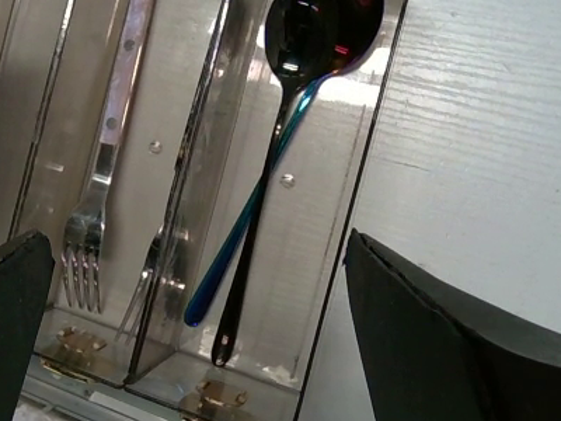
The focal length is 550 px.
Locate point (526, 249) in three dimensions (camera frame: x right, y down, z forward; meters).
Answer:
(0.120, 0.019, 0.284)

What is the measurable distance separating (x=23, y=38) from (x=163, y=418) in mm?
248

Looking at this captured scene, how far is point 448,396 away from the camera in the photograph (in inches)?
3.49

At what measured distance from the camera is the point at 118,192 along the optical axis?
0.317m

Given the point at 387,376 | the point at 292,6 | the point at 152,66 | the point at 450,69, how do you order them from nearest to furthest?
the point at 387,376 → the point at 292,6 → the point at 450,69 → the point at 152,66

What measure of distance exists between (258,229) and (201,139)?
6.9 centimetres

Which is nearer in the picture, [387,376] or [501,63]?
[387,376]

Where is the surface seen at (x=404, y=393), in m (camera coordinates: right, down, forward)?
(0.023, 0.034, 0.108)

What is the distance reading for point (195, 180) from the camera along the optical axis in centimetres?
26.6

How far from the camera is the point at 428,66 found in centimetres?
29.0

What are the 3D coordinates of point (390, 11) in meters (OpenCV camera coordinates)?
(0.057, -0.103, 0.288)

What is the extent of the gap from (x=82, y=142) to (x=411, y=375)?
264 millimetres

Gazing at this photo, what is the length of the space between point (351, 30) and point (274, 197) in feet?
0.313

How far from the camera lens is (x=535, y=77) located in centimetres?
28.2

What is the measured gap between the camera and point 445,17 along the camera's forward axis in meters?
0.288

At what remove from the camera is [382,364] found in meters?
0.123

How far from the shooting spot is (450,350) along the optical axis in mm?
88

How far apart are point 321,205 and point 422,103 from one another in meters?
0.074

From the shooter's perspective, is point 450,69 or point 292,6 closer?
point 292,6

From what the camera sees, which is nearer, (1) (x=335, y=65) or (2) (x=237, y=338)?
(1) (x=335, y=65)

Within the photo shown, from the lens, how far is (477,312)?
0.316 feet

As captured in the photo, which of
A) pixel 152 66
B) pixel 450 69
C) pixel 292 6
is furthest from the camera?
pixel 152 66

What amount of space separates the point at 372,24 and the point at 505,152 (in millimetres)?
92
